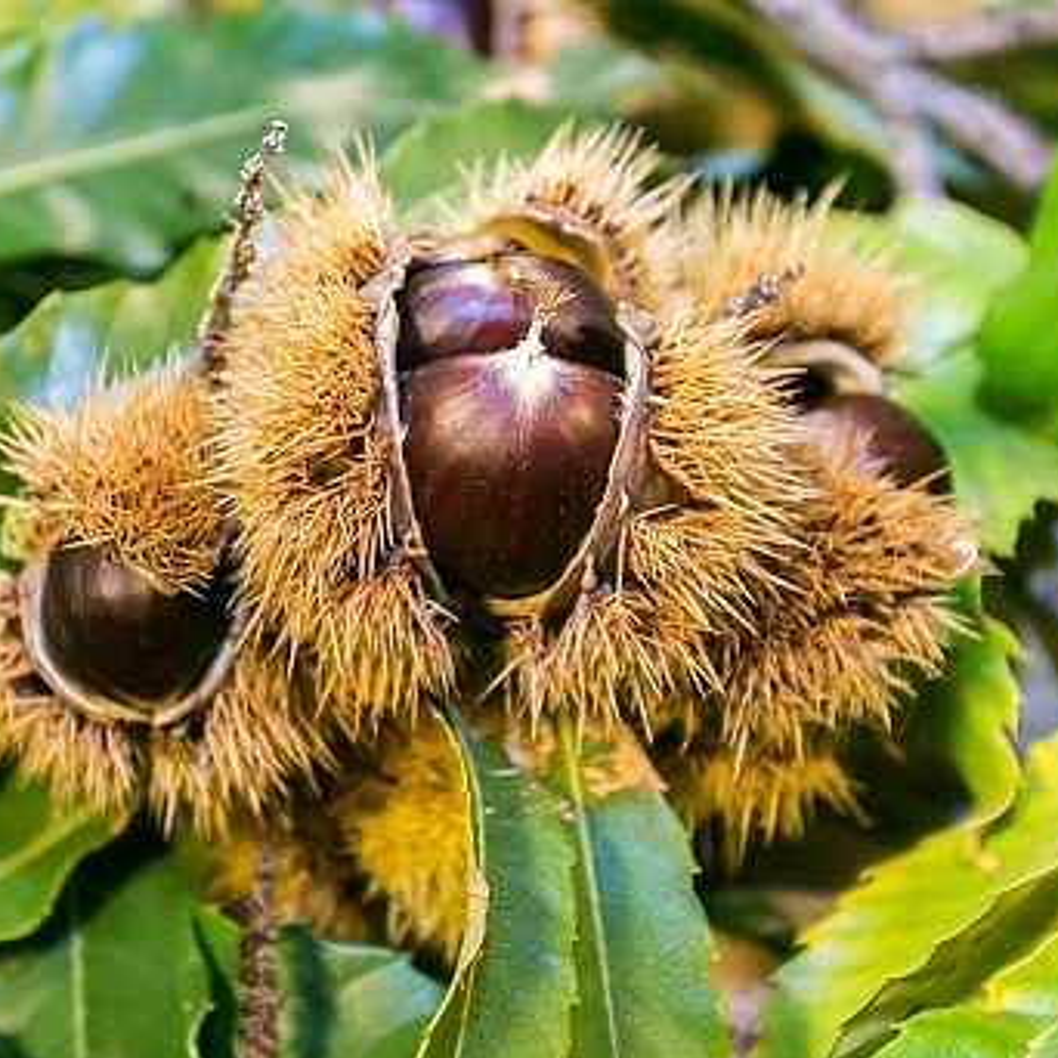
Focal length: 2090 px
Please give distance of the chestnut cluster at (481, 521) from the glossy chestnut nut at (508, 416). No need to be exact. 1cm
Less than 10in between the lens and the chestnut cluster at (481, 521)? Yes
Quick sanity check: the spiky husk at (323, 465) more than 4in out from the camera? Yes
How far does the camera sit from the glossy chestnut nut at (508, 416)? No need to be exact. 18cm
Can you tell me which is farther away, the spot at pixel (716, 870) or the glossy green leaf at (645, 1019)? The spot at pixel (716, 870)
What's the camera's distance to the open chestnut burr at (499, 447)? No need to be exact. 18cm
